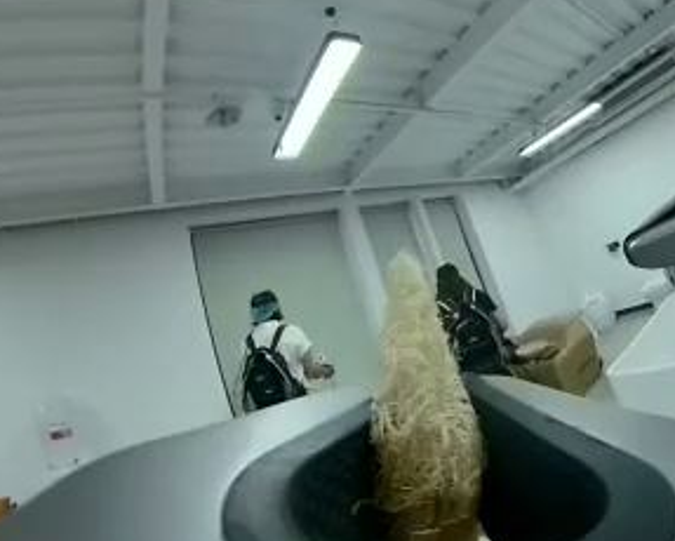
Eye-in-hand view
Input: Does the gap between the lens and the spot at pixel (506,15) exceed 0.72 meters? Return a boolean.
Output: True
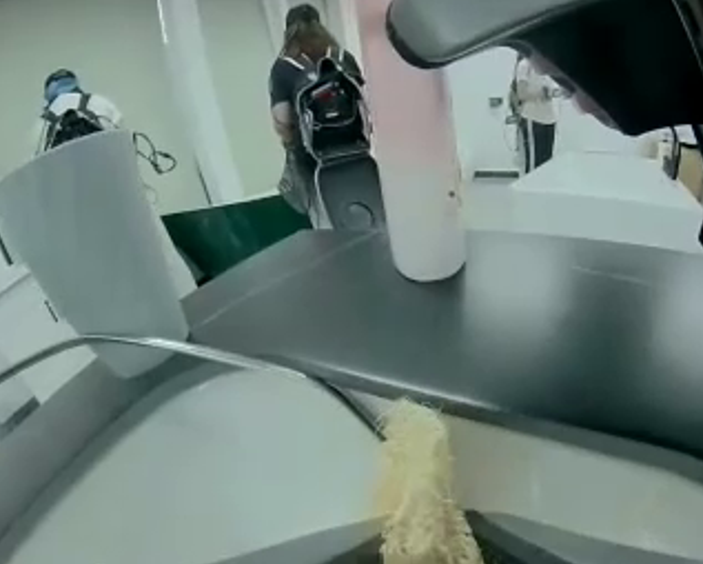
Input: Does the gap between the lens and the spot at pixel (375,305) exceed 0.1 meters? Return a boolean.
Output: True
